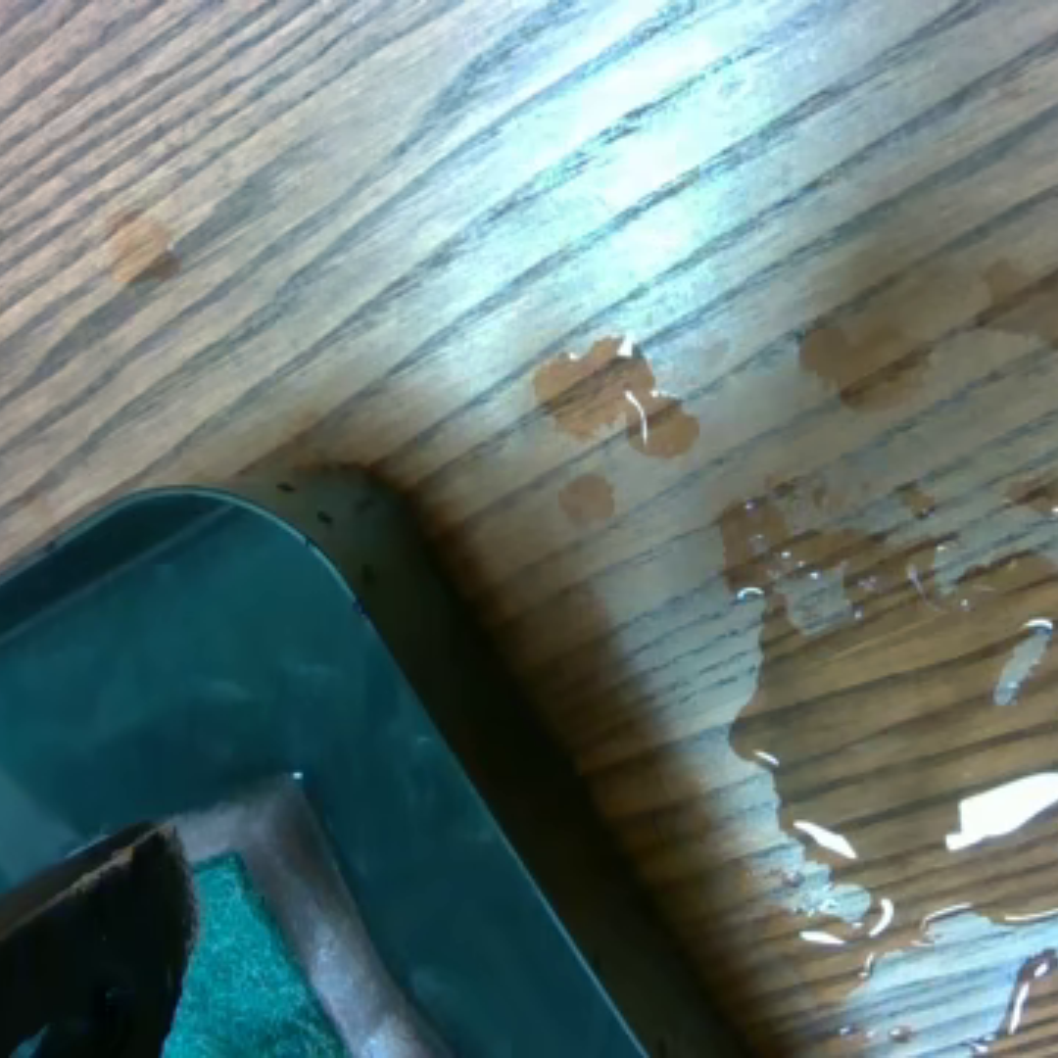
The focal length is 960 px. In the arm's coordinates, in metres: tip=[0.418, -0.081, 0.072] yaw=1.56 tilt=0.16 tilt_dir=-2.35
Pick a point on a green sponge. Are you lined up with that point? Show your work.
Green sponge: at (257, 971)
Where the gripper would land: (697, 589)
Offset right in the picture ≈ -0.076 m
Offset up in the picture ≈ -0.068 m
Picture right, in the arm's axes = (cos(yaw), sin(yaw)) = (cos(1.56), sin(1.56)) = (0.011, 1.000)
Picture up, in the arm's axes = (-sin(yaw), cos(yaw)) = (-1.000, 0.011)
Move = offset right * picture right + offset up * picture up = -0.076 * (0.011, 1.000) + (-0.068) * (-1.000, 0.011) = (0.067, -0.077) m
New position = tip + move = (0.418, -0.081) + (0.067, -0.077) = (0.485, -0.158) m
Distance to move = sqrt(0.067^2 + (-0.077)^2) = 0.102 m
Lined up (within 0.02 m)? 0.102 >= 0.02, so no
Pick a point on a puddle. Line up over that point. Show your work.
Puddle: at (947, 677)
Where the gripper would land: (697, 589)
Offset right in the picture ≈ 0.044 m
Offset up in the picture ≈ -0.015 m
Picture right, in the arm's axes = (cos(yaw), sin(yaw)) = (cos(1.56), sin(1.56)) = (0.011, 1.000)
Picture up, in the arm's axes = (-sin(yaw), cos(yaw)) = (-1.000, 0.011)
Move = offset right * picture right + offset up * picture up = 0.044 * (0.011, 1.000) + (-0.015) * (-1.000, 0.011) = (0.015, 0.044) m
New position = tip + move = (0.418, -0.081) + (0.015, 0.044) = (0.433, -0.037) m
Distance to move = sqrt(0.015^2 + 0.044^2) = 0.046 m
Lined up already (within 0.02 m)? 0.046 >= 0.02, so no
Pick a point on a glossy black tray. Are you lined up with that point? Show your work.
Glossy black tray: at (95, 706)
Where the gripper would land: (697, 589)
Offset right in the picture ≈ -0.121 m
Offset up in the picture ≈ -0.031 m
Picture right, in the arm's axes = (cos(yaw), sin(yaw)) = (cos(1.56), sin(1.56)) = (0.011, 1.000)
Picture up, in the arm's axes = (-sin(yaw), cos(yaw)) = (-1.000, 0.011)
Move = offset right * picture right + offset up * picture up = -0.121 * (0.011, 1.000) + (-0.031) * (-1.000, 0.011) = (0.030, -0.121) m
New position = tip + move = (0.418, -0.081) + (0.030, -0.121) = (0.448, -0.202) m
Distance to move = sqrt(0.030^2 + (-0.121)^2) = 0.125 m
Lined up (within 0.02 m)? 0.125 >= 0.02, so no
